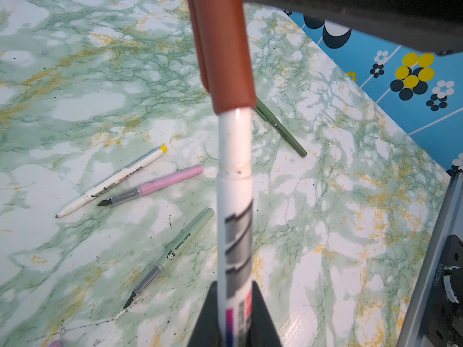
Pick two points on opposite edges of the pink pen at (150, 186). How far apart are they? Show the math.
Real size ~ 12.0 cm
Edge pixels: (101, 205), (202, 167)
Size in pixels = sqrt((202 - 101)**2 + (205 - 167)**2) = 108 px
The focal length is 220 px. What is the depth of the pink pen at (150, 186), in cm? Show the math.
Distance from the camera = focal length * real size / size in pixels = 220 * 12.0 / 108 = 24.4 cm
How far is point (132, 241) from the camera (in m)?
0.228
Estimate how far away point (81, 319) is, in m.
0.188
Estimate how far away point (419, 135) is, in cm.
53.8
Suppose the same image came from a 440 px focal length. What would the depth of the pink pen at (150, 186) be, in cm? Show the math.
Distance from the camera = focal length * real size / size in pixels = 440 * 12.0 / 108 = 48.9 cm
